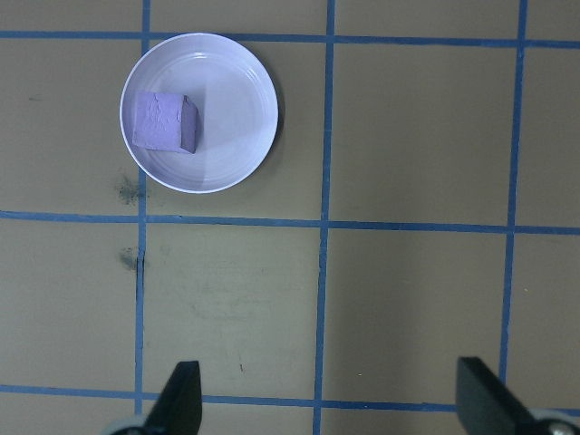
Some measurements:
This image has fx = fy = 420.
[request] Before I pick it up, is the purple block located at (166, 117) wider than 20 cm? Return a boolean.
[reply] false
